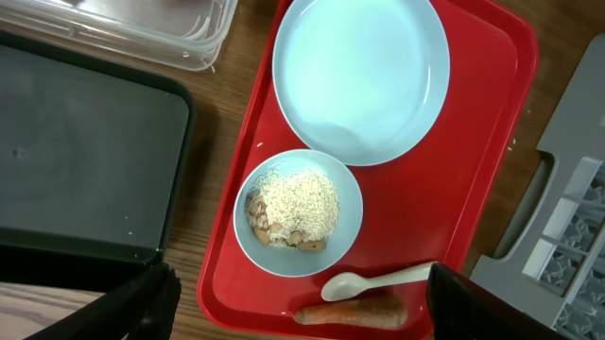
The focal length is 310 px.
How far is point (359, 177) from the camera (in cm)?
33.2
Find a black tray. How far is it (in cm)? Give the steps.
Location: (68, 253)
Edge pixels: (75, 288), (99, 59)
Span in the image = √((99 − 75)² + (288 − 59)²) = 230 px
Real span ≈ 19.4 cm
Distance from the camera = focal length × real span / span in the image = 310 × 19.4 / 230 = 26.1 cm
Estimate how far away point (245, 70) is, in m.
0.287
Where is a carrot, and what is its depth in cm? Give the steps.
Location: (379, 312)
Edge pixels: (296, 311), (406, 311)
Span in the image = 406 − 296 = 110 px
Real span ≈ 12.8 cm
Distance from the camera = focal length × real span / span in the image = 310 × 12.8 / 110 = 36.1 cm
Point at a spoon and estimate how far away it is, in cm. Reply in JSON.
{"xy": [347, 283], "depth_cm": 34.1}
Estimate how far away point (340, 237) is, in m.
0.298
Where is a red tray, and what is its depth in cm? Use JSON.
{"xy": [425, 190], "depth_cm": 35.6}
